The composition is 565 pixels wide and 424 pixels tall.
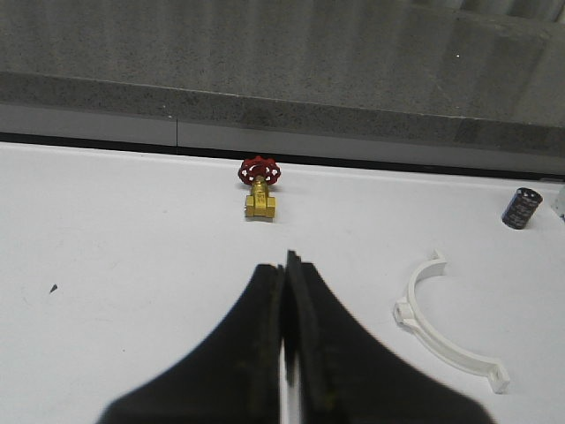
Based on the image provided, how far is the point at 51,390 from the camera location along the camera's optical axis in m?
0.320

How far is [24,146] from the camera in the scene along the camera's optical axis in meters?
0.553

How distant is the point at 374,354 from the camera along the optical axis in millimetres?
75

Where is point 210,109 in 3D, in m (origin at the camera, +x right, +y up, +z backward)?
(-0.090, 0.103, -0.538)

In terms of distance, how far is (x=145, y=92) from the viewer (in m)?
0.520

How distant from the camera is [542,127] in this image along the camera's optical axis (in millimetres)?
583

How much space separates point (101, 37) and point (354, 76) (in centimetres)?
36.3

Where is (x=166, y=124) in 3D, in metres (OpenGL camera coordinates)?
(-0.151, 0.087, -0.561)

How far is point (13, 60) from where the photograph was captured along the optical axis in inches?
20.52

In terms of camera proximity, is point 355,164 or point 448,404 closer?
point 448,404

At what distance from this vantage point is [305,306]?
95mm

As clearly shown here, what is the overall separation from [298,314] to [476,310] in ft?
1.301

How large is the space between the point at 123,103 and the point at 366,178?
0.328 m

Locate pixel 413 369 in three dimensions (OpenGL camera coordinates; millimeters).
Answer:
(21, -29, -71)

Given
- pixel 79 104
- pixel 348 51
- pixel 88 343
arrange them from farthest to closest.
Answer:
pixel 348 51 > pixel 79 104 > pixel 88 343

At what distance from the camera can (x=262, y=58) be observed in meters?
0.631

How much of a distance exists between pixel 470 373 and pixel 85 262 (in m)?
0.364

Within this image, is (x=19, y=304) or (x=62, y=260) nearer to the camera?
(x=19, y=304)

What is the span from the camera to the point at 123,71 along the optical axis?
1.768 ft

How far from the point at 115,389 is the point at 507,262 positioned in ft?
1.371

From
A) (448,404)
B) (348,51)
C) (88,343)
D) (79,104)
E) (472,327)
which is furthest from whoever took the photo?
(348,51)

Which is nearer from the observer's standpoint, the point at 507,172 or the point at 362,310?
the point at 362,310

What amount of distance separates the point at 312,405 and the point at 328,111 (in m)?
0.500
